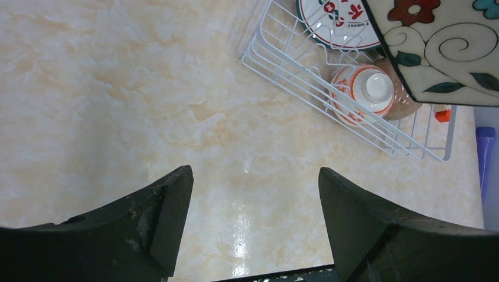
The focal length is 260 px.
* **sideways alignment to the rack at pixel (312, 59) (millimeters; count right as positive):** +110
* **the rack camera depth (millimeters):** 477
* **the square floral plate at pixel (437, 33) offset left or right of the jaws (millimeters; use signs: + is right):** +167
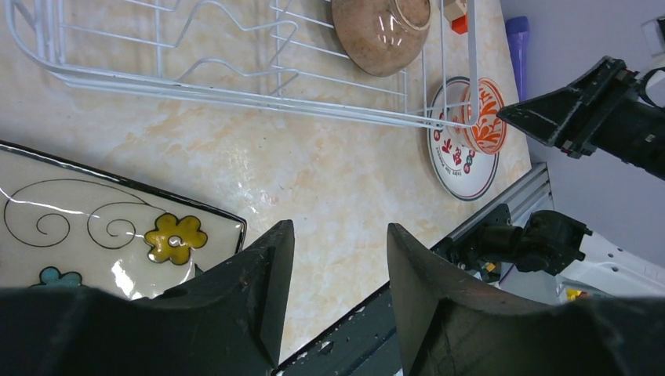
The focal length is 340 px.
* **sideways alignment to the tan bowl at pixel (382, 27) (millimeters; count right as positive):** +46
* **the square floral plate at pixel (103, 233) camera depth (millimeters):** 262
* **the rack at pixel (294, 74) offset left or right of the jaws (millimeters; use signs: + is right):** -50
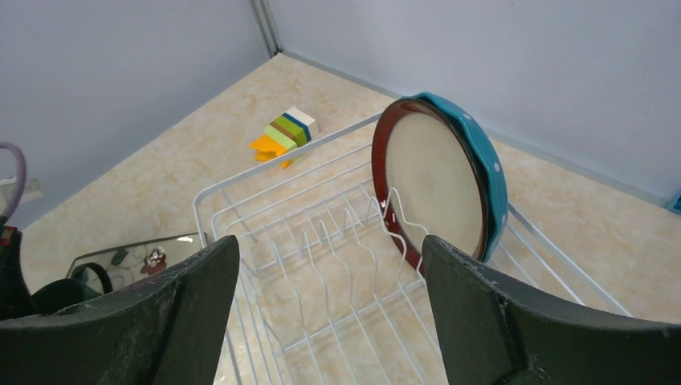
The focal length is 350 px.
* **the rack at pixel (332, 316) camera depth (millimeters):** 419
